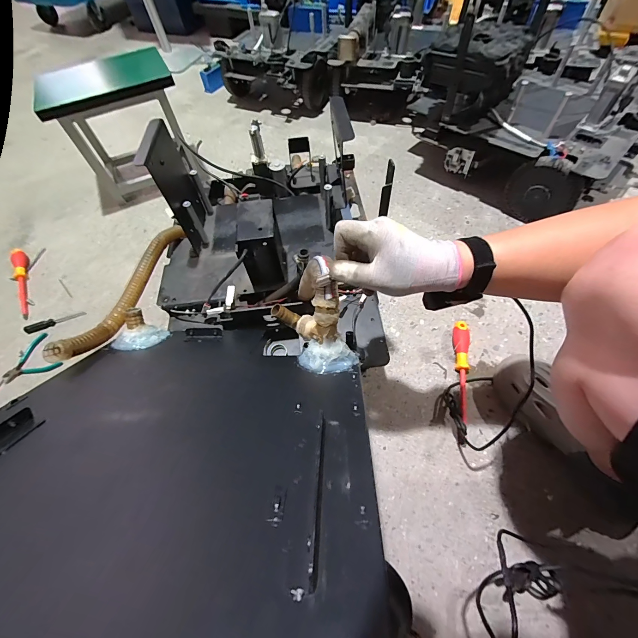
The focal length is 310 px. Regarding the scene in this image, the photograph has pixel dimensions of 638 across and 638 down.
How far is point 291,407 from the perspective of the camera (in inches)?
12.49

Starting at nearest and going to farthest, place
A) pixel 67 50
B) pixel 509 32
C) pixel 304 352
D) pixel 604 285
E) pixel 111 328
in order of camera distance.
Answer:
pixel 604 285 → pixel 304 352 → pixel 111 328 → pixel 509 32 → pixel 67 50

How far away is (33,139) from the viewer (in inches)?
47.07

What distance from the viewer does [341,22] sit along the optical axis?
118.9cm

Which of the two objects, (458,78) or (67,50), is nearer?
(458,78)

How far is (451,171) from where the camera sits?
93.7cm

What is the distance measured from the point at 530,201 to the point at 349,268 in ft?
2.44

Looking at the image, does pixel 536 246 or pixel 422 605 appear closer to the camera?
pixel 536 246

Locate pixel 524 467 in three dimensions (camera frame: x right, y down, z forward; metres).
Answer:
(0.363, 0.263, 0.543)

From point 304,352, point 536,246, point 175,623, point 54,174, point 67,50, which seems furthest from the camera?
point 67,50

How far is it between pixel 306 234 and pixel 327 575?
0.57m

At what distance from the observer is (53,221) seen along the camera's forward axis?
98.8 centimetres

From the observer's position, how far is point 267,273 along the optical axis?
1.820ft

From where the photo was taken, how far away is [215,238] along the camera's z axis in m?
0.66

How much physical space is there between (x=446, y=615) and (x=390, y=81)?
135.9 centimetres

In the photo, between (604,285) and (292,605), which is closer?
(292,605)

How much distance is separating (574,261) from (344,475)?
313 mm

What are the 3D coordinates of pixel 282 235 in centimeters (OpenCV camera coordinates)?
(-7.6, -17.5, 64.2)

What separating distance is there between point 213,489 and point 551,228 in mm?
414

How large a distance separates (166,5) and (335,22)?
0.89m

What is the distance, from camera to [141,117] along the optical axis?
3.761 ft

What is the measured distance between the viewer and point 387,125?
112.9 centimetres

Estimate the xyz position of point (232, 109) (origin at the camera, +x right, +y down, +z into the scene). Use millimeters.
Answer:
(-351, -849, 1245)
